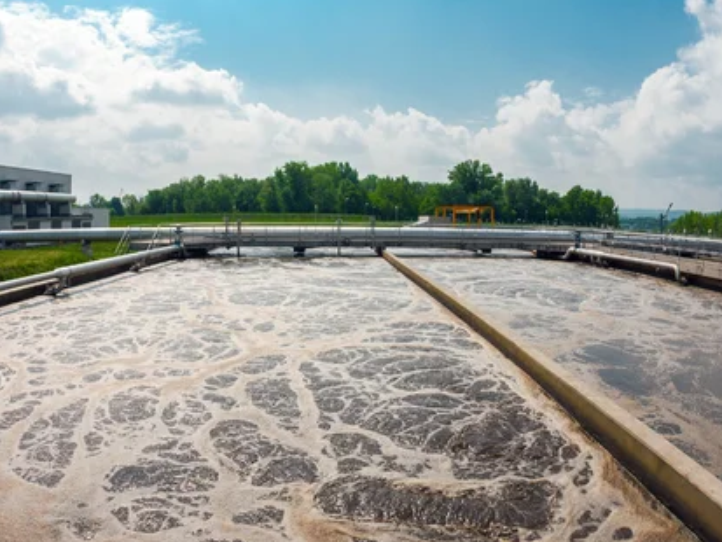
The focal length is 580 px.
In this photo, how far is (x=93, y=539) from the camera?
4110mm

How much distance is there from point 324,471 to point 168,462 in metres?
1.49

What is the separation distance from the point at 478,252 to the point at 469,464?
23818 millimetres

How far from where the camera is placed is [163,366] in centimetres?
828

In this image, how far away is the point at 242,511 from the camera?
4611 millimetres

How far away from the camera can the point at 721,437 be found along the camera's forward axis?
658cm

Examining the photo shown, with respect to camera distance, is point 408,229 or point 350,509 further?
point 408,229

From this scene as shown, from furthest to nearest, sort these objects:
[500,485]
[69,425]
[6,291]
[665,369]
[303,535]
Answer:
[6,291], [665,369], [69,425], [500,485], [303,535]

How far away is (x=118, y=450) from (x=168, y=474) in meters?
0.80

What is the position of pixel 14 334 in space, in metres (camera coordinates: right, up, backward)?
(-5.99, -1.11, -9.53)

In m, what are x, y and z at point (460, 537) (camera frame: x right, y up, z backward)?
(0.73, -1.97, -4.36)

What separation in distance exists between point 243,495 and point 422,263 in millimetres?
19778

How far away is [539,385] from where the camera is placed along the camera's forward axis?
25.1ft

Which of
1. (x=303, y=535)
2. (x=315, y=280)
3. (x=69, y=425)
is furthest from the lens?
(x=315, y=280)

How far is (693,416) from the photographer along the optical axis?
281 inches

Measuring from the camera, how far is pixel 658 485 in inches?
194

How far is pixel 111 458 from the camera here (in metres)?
5.39

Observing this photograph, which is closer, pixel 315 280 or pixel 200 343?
pixel 200 343

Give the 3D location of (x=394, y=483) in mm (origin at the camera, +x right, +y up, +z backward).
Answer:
(282, -1869, -5135)

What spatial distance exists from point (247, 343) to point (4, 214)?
33.4m

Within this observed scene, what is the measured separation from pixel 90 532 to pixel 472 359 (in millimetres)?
6101

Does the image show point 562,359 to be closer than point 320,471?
No

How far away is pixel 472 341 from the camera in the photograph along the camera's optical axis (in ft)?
33.0
